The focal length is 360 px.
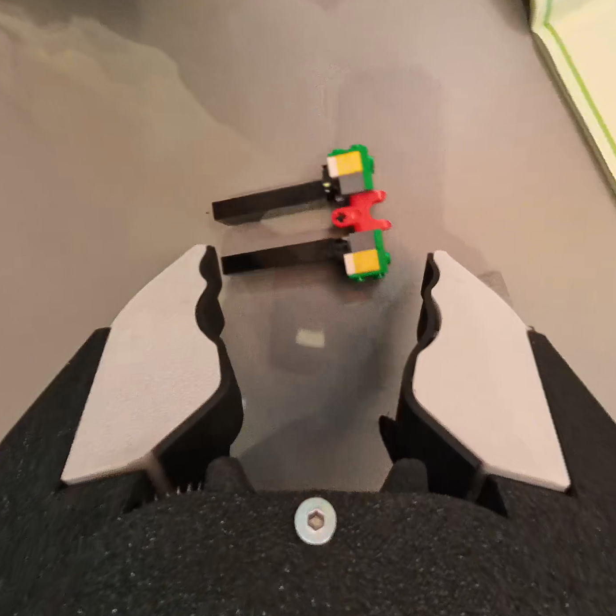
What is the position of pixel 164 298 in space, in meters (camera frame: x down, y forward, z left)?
(-0.004, 0.099, 0.039)

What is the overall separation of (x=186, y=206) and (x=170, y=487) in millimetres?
131

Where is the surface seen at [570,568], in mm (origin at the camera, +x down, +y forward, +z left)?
(34, 51, -35)

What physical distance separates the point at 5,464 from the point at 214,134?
146 millimetres

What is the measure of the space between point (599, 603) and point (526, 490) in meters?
0.014

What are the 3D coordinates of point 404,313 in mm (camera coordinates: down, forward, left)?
(1, 157, -43)

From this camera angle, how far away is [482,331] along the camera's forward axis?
87 millimetres

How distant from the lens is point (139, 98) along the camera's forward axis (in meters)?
0.164

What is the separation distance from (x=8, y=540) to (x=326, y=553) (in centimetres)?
4.5

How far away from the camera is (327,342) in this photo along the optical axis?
0.163m

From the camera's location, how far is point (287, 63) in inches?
6.06

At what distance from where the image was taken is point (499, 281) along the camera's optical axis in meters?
0.150

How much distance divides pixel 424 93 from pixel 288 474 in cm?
18.1

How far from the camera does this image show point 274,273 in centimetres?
16.3

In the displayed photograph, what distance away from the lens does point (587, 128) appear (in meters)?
0.138

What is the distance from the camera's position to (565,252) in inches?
5.73

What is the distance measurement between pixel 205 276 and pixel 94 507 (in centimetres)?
6.6

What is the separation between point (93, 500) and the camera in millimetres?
59
